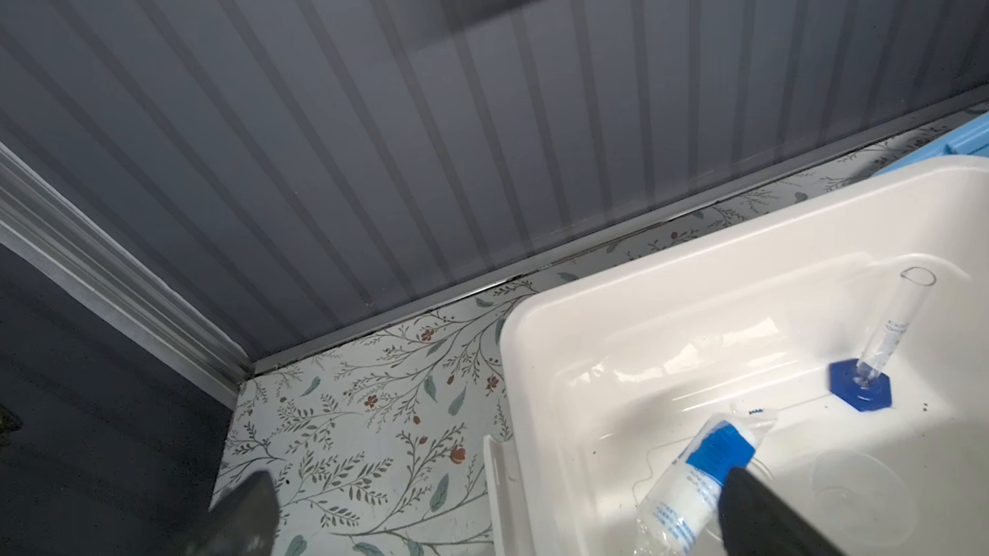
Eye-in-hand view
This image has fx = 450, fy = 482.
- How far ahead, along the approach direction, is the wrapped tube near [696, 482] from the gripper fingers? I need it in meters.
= 0.114
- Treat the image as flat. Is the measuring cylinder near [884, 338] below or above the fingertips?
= above
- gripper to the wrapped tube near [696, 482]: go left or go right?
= right
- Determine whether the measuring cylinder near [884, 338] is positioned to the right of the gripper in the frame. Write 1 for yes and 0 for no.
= 1
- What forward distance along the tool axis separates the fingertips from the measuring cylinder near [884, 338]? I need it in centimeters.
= 18.7
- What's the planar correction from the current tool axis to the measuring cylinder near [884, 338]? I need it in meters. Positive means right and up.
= (0.278, -0.111)
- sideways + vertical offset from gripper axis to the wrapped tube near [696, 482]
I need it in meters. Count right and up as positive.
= (0.121, -0.152)
